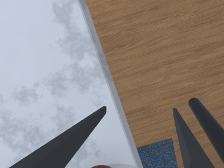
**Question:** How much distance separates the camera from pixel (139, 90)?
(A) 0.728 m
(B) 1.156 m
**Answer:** B

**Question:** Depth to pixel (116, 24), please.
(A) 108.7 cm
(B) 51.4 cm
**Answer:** A

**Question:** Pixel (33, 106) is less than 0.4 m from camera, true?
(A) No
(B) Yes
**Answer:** B

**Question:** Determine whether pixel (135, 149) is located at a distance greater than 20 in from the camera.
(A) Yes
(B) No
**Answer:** B

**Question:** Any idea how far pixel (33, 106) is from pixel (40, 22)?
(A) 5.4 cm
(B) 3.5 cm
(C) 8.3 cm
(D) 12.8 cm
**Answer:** D

